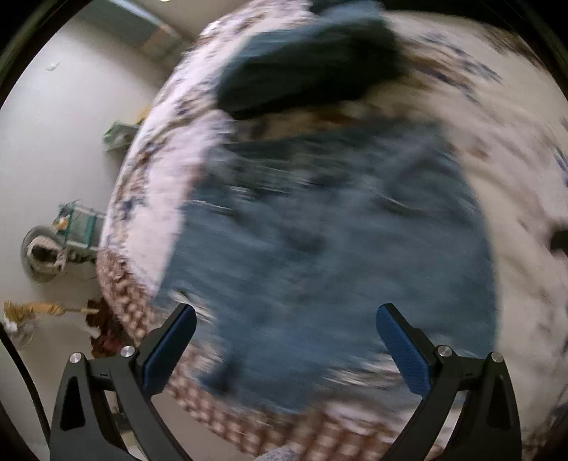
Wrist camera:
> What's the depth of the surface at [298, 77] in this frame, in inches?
9.6in.
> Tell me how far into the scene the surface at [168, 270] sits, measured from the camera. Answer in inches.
13.4in.
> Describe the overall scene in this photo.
A wide-angle view looks down on a bed or similar soft surface covered with patterned fabric, where a blue denim garment is spread out and a darker folded cloth lies nearby. Two black gripper fingers with blue pads reach in from the bottom edge. A pale floor with a few assorted objects is visible on the left.
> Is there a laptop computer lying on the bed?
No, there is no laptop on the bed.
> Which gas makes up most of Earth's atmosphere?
Nitrogen makes up most of Earth's atmosphere.
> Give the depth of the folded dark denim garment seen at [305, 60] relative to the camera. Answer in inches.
8.5in.
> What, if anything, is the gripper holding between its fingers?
The gripper is not holding anything; its fingers are open.
